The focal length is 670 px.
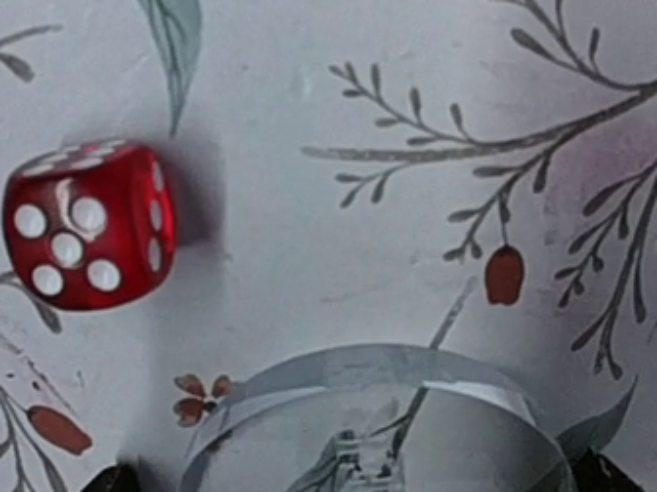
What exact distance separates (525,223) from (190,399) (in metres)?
0.052

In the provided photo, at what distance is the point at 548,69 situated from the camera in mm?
74

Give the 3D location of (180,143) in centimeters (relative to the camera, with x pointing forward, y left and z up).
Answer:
(7.8, 1.8, 1.2)

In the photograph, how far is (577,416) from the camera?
9.4 cm

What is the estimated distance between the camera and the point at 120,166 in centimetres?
6.8

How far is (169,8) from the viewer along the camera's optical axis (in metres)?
0.072

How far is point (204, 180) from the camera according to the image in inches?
3.16

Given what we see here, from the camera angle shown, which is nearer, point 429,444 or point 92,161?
point 92,161

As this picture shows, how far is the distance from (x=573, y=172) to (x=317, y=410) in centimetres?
4.7

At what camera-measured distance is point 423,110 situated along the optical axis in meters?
0.076

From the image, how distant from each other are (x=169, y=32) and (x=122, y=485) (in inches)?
2.48

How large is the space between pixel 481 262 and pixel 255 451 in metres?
0.043

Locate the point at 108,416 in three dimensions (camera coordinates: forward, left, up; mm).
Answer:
(95, 33, -26)

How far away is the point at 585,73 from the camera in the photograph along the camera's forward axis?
7.4 cm

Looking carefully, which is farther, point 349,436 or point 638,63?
point 349,436

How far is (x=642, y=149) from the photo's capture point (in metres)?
0.078
